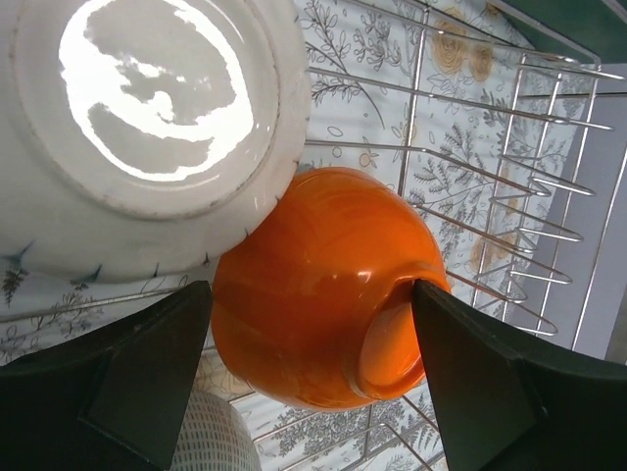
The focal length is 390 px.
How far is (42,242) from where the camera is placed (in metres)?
0.079

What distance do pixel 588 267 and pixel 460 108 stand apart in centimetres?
27.1

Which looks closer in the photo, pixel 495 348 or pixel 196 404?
pixel 495 348

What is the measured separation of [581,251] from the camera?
0.423m

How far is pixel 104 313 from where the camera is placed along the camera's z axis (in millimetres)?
159

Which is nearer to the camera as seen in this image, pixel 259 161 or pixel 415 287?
pixel 259 161

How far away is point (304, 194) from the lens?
5.96 inches

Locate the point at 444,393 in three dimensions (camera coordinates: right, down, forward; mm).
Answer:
(39, 46, 113)

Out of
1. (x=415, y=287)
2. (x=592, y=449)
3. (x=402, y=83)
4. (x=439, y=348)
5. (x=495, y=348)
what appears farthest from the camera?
(x=402, y=83)

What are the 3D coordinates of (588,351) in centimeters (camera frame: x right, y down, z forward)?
(29.2, 11.9, 40.4)

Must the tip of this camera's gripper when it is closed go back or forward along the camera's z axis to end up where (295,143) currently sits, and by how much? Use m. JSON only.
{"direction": "back", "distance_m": 0.037}

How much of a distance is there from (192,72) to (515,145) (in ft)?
1.064

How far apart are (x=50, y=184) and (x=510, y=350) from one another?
98 millimetres

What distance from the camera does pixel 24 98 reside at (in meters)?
0.065

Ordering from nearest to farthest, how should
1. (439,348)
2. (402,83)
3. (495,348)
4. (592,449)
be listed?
(592,449) → (495,348) → (439,348) → (402,83)

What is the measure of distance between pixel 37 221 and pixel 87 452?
46 millimetres

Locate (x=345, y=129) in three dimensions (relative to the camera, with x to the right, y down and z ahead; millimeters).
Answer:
(17, -61, 213)

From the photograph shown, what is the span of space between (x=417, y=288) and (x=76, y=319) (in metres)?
0.134

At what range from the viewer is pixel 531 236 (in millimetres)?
401

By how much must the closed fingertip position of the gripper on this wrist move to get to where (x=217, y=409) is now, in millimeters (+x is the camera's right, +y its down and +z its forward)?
(-39, 52, 12)

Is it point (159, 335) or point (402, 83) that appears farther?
point (402, 83)

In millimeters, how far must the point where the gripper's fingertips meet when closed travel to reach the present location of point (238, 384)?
96

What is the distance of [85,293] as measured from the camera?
0.501 feet

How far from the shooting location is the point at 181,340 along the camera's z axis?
11.6 centimetres

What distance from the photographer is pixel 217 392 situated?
205mm

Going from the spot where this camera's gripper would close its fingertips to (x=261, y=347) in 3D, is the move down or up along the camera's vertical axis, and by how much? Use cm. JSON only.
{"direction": "down", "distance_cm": 2.1}

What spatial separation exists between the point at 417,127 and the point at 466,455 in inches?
7.92
